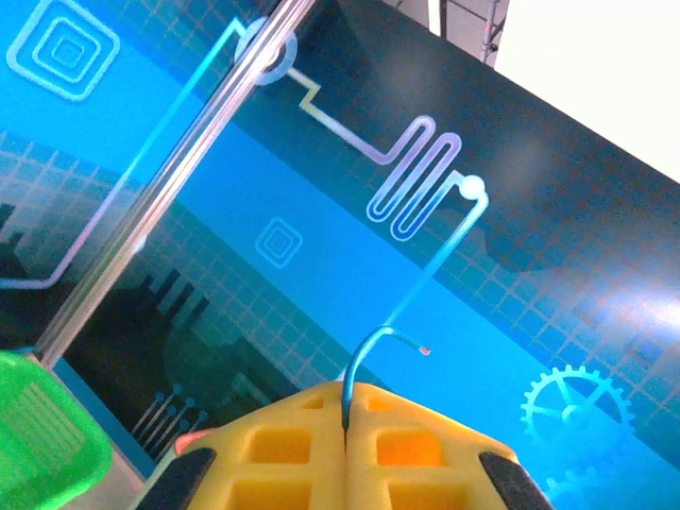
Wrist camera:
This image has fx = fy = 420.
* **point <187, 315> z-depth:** 80 cm.
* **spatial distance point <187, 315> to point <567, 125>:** 74 cm.
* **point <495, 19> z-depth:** 274 cm.
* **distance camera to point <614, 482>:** 60 cm.
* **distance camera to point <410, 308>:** 69 cm.
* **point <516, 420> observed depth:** 64 cm.
